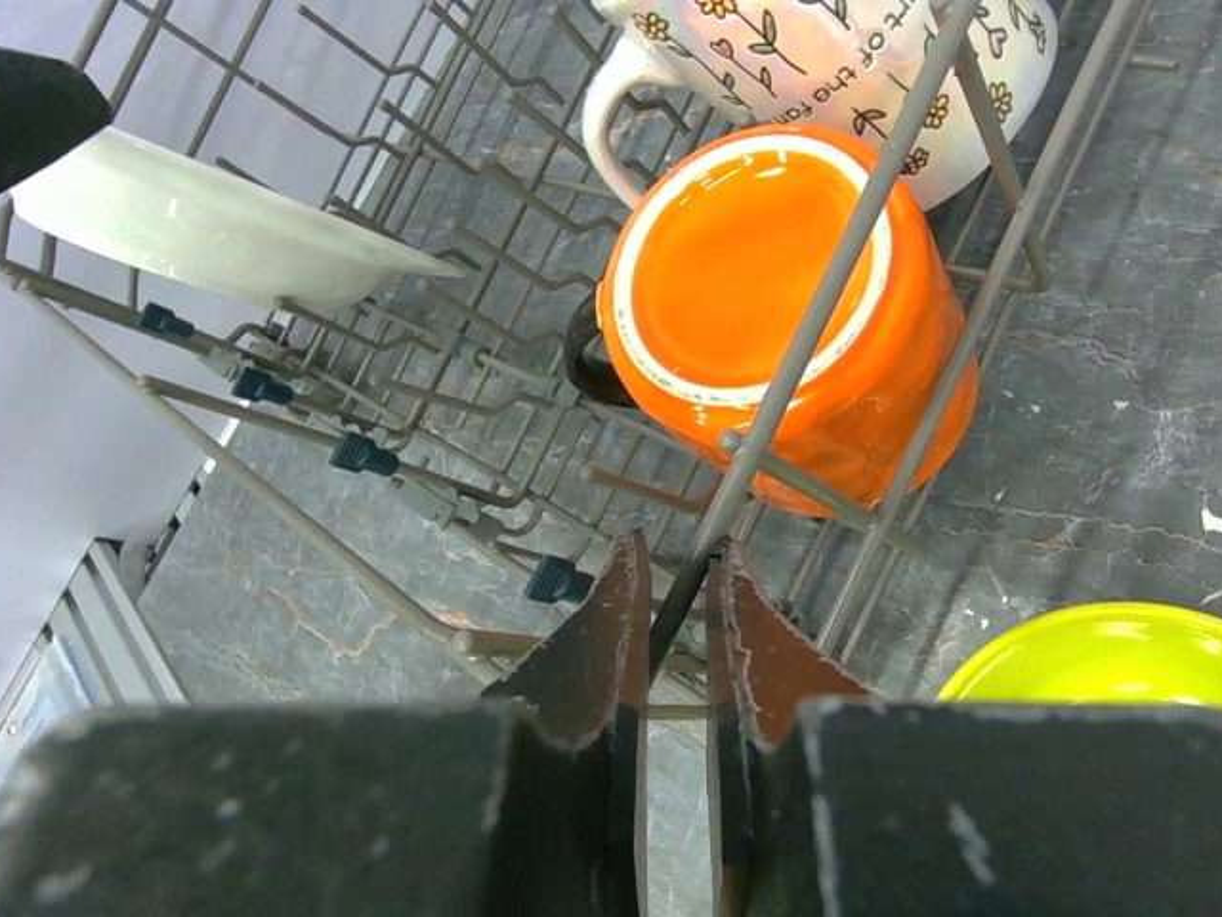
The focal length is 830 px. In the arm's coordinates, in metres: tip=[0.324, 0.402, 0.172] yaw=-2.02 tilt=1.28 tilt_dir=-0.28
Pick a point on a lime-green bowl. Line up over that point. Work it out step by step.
Lime-green bowl: pixel (1119, 650)
Spot straight below the gripper: (917, 648)
Gap right in the picture ≈ 0.063 m
Gap up in the picture ≈ -0.007 m
Picture right, in the arm's axes = (cos(yaw), sin(yaw)) = (cos(-2.02), sin(-2.02)) = (-0.434, -0.901)
Picture up, in the arm's axes = (-sin(yaw), cos(yaw)) = (0.901, -0.434)
Move = gap right · picture right + gap up · picture up = 0.063 · (-0.434, -0.901) + (-0.007) · (0.901, -0.434) = (-0.034, -0.054) m
Target = tip + move = (0.324, 0.402) + (-0.034, -0.054) = (0.290, 0.348) m
Distance to move = √((-0.034)² + (-0.054)²) = 0.064 m
Lined up to begin with (within 0.02 m)? 0.064 ≥ 0.02, so no
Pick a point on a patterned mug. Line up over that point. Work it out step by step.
Patterned mug: pixel (793, 62)
Spot straight below the gripper: (917, 648)
Gap right in the picture ≈ 0.015 m (as if seen from straight overhead; perspective puts the point's pixel left of the landing spot)
Gap up in the picture ≈ 0.135 m
Picture right, in the arm's axes = (cos(yaw), sin(yaw)) = (cos(-2.02), sin(-2.02)) = (-0.434, -0.901)
Picture up, in the arm's axes = (-sin(yaw), cos(yaw)) = (0.901, -0.434)
Move = gap right · picture right + gap up · picture up = 0.015 · (-0.434, -0.901) + 0.135 · (0.901, -0.434) = (0.115, -0.072) m
Target = tip + move = (0.324, 0.402) + (0.115, -0.072) = (0.439, 0.330) m
Distance to move = √(0.115² + (-0.072)²) = 0.136 m
Lined up to begin with (within 0.02 m)? 0.136 ≥ 0.02, so no
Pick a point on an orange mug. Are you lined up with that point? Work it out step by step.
Orange mug: pixel (726, 243)
Spot straight below the gripper: (917, 648)
Gap right in the picture ≈ -0.004 m
Gap up in the picture ≈ 0.085 m
Picture right, in the arm's axes = (cos(yaw), sin(yaw)) = (cos(-2.02), sin(-2.02)) = (-0.434, -0.901)
Picture up, in the arm's axes = (-sin(yaw), cos(yaw)) = (0.901, -0.434)
Move = gap right · picture right + gap up · picture up = -0.004 · (-0.434, -0.901) + 0.085 · (0.901, -0.434) = (0.078, -0.033) m
Target = tip + move = (0.324, 0.402) + (0.078, -0.033) = (0.402, 0.369) m
Distance to move = √(0.078² + (-0.033)²) = 0.085 m
Lined up (within 0.02 m)? 0.085 ≥ 0.02, so no
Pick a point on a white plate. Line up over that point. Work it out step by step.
White plate: pixel (140, 205)
Spot straight below the gripper: (917, 648)
Gap right in the picture ≈ -0.194 m
Gap up in the picture ≈ 0.136 m
Picture right, in the arm's axes = (cos(yaw), sin(yaw)) = (cos(-2.02), sin(-2.02)) = (-0.434, -0.901)
Picture up, in the arm's axes = (-sin(yaw), cos(yaw)) = (0.901, -0.434)
Move = gap right · picture right + gap up · picture up = -0.194 · (-0.434, -0.901) + 0.136 · (0.901, -0.434) = (0.207, 0.116) m
Target = tip + move = (0.324, 0.402) + (0.207, 0.116) = (0.531, 0.518) m
Distance to move = √(0.207² + 0.116²) = 0.237 m
Lined up to begin with (within 0.02 m)? 0.237 ≥ 0.02, so no
